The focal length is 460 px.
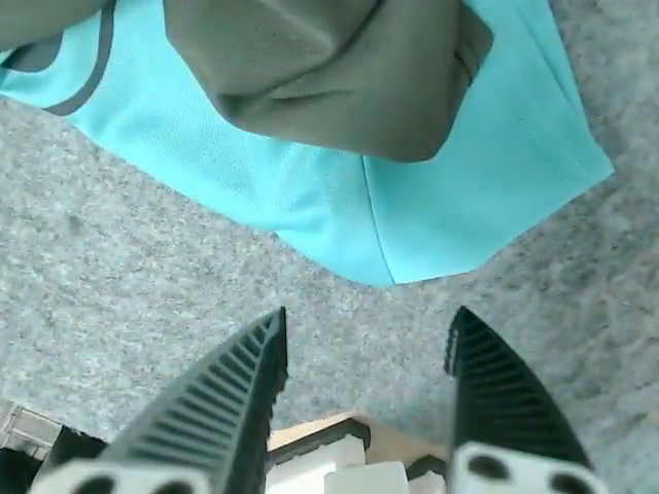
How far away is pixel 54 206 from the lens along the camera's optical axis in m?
0.190

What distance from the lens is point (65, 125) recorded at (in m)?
0.177

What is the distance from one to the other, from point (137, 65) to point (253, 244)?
0.081 m

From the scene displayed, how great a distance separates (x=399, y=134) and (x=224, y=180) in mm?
68

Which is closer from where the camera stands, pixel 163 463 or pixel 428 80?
pixel 163 463

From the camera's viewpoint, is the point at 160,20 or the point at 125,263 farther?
the point at 125,263

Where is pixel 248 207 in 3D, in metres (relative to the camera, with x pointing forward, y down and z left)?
(0.172, -0.015, 0.029)

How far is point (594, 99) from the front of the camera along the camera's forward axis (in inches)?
7.17

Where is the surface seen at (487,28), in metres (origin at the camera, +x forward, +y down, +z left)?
(0.161, -0.076, -0.055)

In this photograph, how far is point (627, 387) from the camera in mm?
244

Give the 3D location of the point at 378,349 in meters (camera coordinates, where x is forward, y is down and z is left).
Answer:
(0.223, 0.049, -0.024)

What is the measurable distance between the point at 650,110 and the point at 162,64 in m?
0.186

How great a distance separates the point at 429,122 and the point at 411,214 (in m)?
0.046

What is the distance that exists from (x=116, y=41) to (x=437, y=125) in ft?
0.353

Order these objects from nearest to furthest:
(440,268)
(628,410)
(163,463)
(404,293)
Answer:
(163,463) → (440,268) → (404,293) → (628,410)

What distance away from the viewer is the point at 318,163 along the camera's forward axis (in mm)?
165

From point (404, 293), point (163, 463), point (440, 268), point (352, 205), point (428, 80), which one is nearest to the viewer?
point (163, 463)

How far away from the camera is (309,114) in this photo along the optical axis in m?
0.144

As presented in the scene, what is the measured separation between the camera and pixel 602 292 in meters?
0.217

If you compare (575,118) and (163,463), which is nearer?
(163,463)

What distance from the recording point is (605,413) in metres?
0.251

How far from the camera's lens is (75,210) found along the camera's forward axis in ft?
0.626

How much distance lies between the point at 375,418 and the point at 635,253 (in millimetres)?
144
